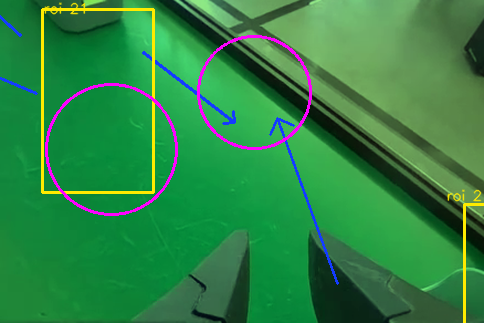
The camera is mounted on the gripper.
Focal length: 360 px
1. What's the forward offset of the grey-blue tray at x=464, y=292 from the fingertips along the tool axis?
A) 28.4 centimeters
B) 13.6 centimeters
B
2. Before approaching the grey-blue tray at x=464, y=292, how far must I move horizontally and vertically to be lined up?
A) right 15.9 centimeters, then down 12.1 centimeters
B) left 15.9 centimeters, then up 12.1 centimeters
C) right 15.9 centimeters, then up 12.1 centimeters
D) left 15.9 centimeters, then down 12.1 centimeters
A
